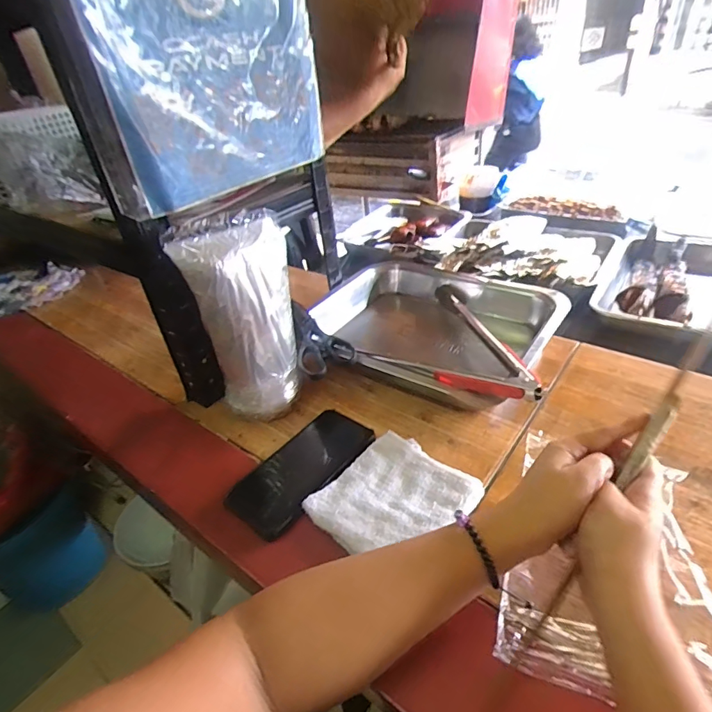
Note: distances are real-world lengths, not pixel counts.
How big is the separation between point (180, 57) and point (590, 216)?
41.87 inches

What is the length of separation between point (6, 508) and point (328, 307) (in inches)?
44.05

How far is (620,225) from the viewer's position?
1.121m

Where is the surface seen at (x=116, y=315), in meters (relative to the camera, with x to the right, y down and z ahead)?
(-0.471, -0.079, 0.883)

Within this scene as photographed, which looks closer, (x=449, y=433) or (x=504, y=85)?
(x=449, y=433)

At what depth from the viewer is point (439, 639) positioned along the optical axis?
34.4cm

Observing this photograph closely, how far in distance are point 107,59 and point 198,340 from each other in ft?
0.967

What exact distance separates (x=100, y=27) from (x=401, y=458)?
1.585ft

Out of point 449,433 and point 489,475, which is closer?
point 489,475

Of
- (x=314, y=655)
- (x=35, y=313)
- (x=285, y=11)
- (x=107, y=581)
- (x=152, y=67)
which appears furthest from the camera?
(x=107, y=581)

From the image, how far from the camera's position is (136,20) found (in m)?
0.413

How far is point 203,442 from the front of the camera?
20.65 inches

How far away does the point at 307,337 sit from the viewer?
2.008ft

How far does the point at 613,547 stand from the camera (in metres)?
0.293

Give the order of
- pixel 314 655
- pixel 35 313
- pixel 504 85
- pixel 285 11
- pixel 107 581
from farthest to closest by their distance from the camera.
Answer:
1. pixel 504 85
2. pixel 107 581
3. pixel 35 313
4. pixel 285 11
5. pixel 314 655

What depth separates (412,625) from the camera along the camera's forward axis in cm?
31.1

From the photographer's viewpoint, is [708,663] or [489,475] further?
[489,475]

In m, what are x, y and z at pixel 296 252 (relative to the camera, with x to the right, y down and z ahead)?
(-0.172, -0.300, 1.303)

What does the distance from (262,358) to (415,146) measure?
51.49 inches

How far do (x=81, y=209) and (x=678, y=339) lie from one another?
3.191 feet

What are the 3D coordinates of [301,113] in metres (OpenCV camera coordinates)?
(-0.070, -0.314, 0.583)

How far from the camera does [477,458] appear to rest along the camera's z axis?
48.3 cm

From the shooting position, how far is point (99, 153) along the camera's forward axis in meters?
0.412
